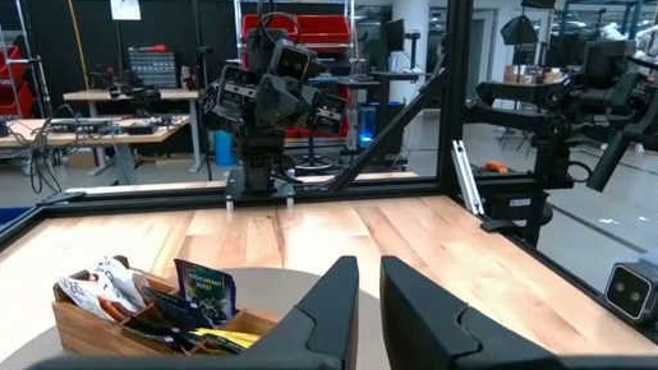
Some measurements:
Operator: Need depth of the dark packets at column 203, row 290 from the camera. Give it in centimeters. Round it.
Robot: Close to 35 centimeters.
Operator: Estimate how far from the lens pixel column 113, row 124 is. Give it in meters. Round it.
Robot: Around 1.99 meters.
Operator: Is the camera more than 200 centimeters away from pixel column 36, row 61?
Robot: yes
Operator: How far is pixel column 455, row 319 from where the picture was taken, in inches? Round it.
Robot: It's about 3 inches away.
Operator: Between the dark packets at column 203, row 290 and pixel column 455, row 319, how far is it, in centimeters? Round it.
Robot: About 32 centimeters, straight-line.
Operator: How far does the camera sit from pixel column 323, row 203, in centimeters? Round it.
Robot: I'd say 77 centimeters.
